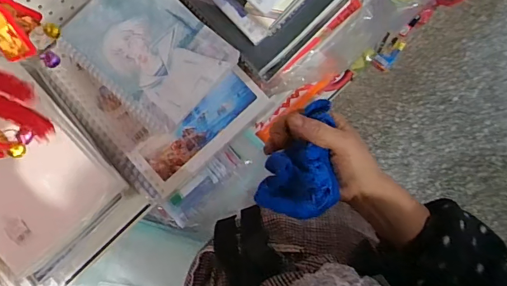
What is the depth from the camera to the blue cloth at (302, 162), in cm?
39.5
